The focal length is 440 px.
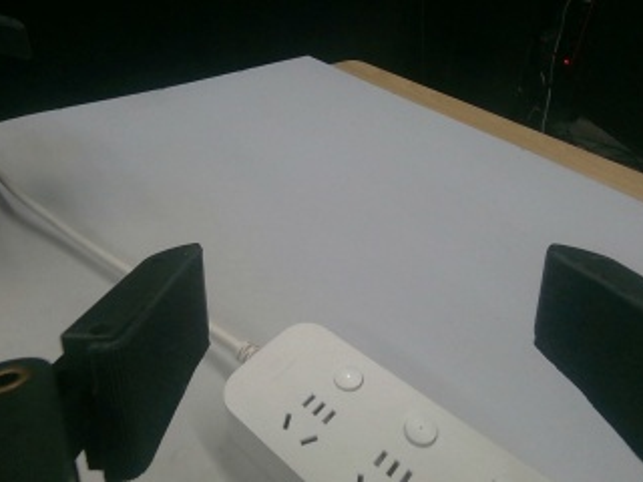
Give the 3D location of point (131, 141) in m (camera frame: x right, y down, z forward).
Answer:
(-0.204, -0.107, 0.467)

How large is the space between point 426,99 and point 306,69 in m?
0.191

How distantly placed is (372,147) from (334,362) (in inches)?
11.77

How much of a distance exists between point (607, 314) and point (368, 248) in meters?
0.264

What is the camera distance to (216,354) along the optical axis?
261mm

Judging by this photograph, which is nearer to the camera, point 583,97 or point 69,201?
point 69,201

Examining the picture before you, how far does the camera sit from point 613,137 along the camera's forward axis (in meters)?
1.870

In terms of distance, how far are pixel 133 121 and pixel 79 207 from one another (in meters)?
0.176

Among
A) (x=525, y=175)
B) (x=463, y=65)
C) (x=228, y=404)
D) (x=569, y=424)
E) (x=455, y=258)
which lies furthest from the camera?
(x=463, y=65)

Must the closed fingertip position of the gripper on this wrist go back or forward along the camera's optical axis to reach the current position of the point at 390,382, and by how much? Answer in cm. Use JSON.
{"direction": "forward", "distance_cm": 10.0}

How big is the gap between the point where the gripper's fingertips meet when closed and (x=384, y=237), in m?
0.241

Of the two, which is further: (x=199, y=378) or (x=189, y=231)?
(x=189, y=231)

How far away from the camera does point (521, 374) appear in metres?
0.254

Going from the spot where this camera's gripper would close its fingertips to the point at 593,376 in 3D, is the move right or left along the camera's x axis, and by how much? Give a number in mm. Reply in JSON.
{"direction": "right", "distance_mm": 42}

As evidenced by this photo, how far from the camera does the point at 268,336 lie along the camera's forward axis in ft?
0.892

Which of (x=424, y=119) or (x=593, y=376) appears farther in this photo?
(x=424, y=119)

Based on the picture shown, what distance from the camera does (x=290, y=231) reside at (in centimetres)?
35.3

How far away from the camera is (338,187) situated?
406mm

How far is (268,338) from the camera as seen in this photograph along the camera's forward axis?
0.271m

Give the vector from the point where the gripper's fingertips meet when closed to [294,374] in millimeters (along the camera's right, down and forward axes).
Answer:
(-22, 57, 102)

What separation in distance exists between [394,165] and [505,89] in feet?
5.947

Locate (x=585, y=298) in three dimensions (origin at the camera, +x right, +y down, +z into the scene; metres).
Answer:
(0.050, 0.011, 0.082)

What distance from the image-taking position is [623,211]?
1.248ft

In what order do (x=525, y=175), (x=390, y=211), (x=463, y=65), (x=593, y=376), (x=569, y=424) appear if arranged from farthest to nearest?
(x=463, y=65)
(x=525, y=175)
(x=390, y=211)
(x=569, y=424)
(x=593, y=376)

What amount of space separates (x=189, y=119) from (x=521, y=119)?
1.953 metres

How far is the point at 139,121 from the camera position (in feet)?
1.670

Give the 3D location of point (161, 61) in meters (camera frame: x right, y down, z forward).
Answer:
(-0.349, -0.393, 0.949)
